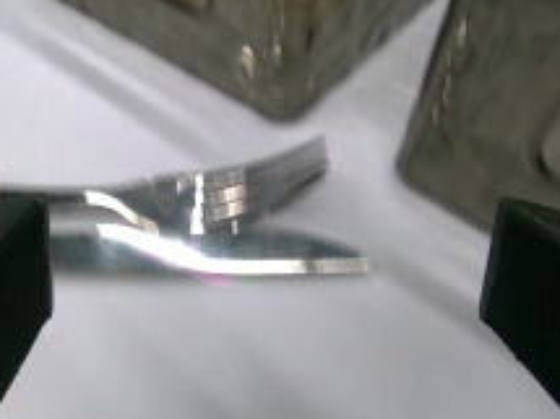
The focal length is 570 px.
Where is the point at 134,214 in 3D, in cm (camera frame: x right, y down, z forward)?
(-4.6, 0.2, 17.2)

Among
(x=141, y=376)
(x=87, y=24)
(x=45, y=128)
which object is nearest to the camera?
(x=141, y=376)

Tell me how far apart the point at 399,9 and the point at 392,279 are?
11.3cm

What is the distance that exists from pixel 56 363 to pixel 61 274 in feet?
0.09

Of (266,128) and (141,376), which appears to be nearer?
(141,376)

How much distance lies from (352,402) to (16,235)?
0.10 metres

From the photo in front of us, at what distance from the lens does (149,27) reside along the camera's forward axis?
20.6cm

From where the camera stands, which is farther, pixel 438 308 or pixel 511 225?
pixel 438 308

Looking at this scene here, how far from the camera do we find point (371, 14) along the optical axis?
0.20 metres

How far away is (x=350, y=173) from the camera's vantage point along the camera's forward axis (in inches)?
7.41

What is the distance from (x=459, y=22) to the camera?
0.14m

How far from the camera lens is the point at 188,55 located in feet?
0.67

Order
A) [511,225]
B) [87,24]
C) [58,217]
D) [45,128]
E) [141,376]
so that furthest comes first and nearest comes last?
[87,24] → [45,128] → [58,217] → [141,376] → [511,225]

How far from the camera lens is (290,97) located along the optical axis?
19.1 cm

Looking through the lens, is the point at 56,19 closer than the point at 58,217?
No

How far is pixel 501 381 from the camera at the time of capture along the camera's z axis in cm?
15.1

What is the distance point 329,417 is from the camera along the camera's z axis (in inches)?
5.63

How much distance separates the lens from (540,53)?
0.13m

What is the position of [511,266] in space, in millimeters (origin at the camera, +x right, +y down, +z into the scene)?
(36, 9, 94)

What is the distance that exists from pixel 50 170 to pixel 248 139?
0.224 feet

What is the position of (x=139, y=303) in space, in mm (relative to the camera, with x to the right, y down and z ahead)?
(-40, 26, 157)

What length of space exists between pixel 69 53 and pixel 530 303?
0.637 ft
